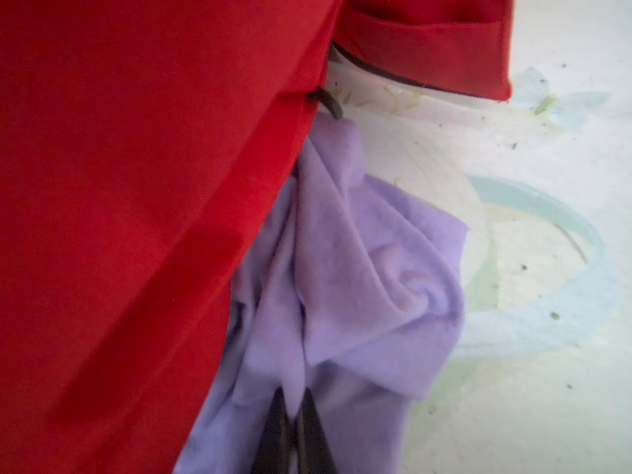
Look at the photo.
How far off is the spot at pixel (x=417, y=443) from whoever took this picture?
9.4cm
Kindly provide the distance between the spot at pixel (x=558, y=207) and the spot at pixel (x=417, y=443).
11.3cm
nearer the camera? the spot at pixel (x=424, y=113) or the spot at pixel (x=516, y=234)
the spot at pixel (x=516, y=234)
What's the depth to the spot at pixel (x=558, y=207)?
12.9cm
